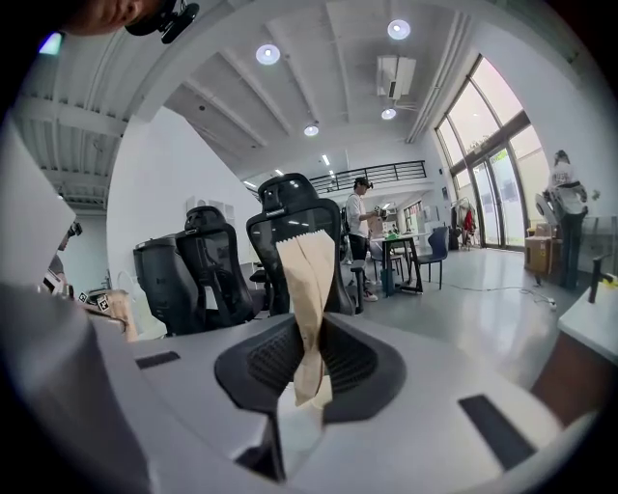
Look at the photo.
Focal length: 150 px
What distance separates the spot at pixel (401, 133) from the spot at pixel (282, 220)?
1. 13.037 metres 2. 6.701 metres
2
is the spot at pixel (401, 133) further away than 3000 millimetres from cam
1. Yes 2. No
1
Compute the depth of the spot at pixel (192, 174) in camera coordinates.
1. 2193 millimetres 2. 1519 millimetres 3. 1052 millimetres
1
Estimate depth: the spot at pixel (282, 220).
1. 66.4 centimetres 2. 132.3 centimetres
1
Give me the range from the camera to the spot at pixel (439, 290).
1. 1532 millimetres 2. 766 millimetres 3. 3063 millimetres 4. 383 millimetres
1
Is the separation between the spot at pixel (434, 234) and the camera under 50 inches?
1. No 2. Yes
1
